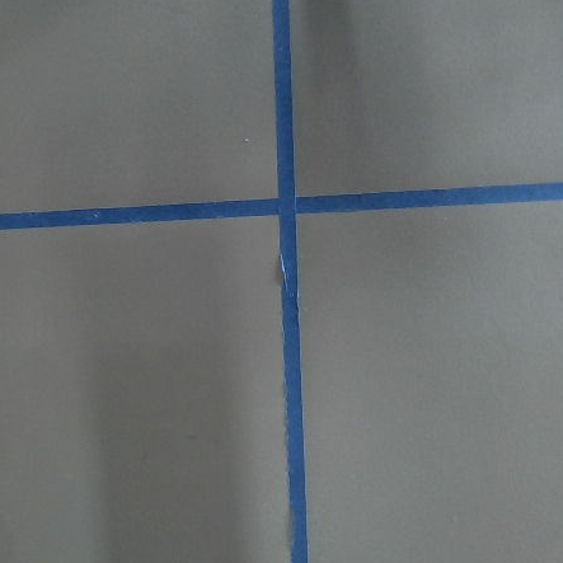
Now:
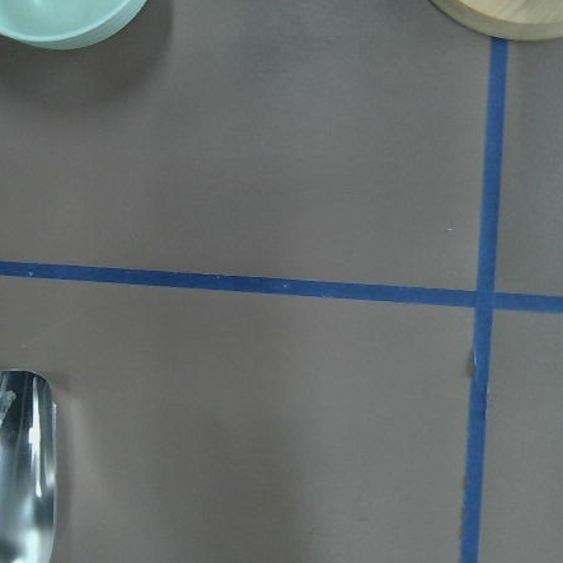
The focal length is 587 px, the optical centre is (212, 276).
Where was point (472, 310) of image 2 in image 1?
[276, 218]
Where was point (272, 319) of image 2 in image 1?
[87, 250]
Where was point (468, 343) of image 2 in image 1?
[275, 251]
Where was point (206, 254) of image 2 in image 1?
[17, 193]
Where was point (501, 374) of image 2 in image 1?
[309, 277]
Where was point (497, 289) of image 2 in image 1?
[298, 193]
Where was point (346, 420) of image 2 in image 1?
[167, 341]
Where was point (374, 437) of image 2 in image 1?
[195, 355]
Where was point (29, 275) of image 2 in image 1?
out of view
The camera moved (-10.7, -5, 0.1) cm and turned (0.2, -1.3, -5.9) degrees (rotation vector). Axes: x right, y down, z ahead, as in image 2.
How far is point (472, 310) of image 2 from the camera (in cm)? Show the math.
Match in image 1: (276, 218)
Lens distortion: small
Without the rotation = (276, 218) rotated by (-0.2, 1.3, 5.9) degrees = (295, 227)
Disparity in x = 295 - 472 = -177 px
Pixels from centre = 295 - 212 = 83 px
Depth = (focal length * move right - pixels from centre * move ahead) / disparity = (587 * (-10.7) - 83 * 0.1) / (-177) = (-6280.9 - 8.3) / (-177) = -6289.2 / (-177) = 35.5 cm
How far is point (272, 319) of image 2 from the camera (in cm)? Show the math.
Match in image 1: (87, 250)
Lens distortion: small
Without the rotation = (87, 250) rotated by (-0.2, 1.3, 5.9) degrees = (104, 240)
Disparity in x = 104 - 272 = -168 px
Pixels from centre = 104 - 212 = -108 px
Depth = (focal length * move right - pixels from centre * move ahead) / disparity = (587 * (-10.7) - (-108) * 0.1) / (-168) = (-6280.9 - (-10.8)) / (-168) = -6270.1 / (-168) = 37.3 cm
